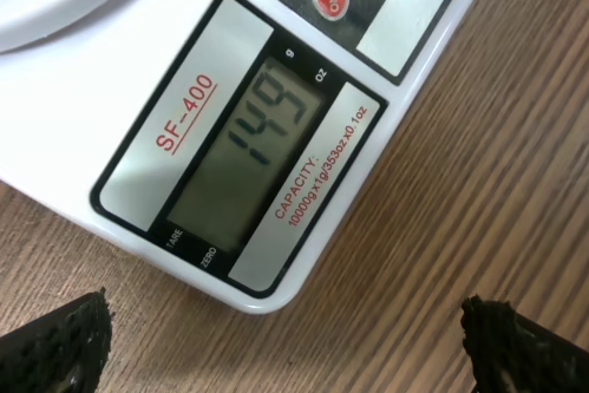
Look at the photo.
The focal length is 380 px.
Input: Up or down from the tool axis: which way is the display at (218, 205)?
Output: Up.
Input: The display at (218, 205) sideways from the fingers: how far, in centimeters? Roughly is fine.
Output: 2 cm to the left.
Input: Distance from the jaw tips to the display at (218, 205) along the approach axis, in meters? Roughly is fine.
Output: 0.02 m.
